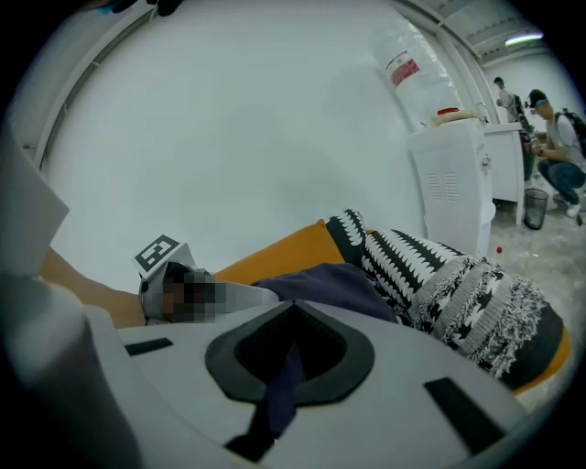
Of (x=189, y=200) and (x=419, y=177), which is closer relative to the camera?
(x=189, y=200)

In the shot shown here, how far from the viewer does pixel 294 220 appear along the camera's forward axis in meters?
0.51

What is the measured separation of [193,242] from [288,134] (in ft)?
1.80

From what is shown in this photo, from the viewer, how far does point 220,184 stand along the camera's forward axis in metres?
0.45

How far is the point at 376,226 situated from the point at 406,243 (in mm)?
256

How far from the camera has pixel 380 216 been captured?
0.56 m

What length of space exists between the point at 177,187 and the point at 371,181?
0.77 meters

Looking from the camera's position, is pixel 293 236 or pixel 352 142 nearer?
pixel 293 236

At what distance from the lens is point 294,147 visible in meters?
0.45

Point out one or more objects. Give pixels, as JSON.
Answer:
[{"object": "thin dark strap", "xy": [284, 379]}]

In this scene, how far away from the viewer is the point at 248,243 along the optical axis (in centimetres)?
51.3

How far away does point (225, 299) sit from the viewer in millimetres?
123

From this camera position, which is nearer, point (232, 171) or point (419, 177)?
point (232, 171)

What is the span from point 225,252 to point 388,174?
762 millimetres

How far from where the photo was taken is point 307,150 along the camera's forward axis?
459 millimetres

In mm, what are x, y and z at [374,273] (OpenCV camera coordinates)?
(258, 131, 406)

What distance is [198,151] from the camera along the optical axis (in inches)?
15.94

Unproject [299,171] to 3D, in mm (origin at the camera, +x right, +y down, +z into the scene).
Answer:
(19, -221, 475)
